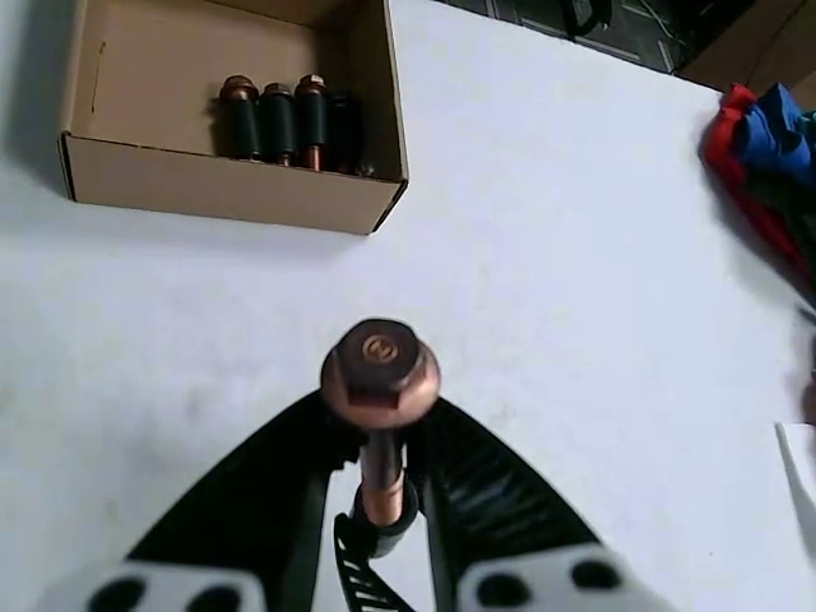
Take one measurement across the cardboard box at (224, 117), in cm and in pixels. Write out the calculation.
Physical size ≈ 15.6 cm
Edges: (63, 117), (400, 117)
Size in pixels = 400 − 63 = 337 px
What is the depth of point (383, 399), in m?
0.110
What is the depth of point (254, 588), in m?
0.076
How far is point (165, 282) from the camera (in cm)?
27.6
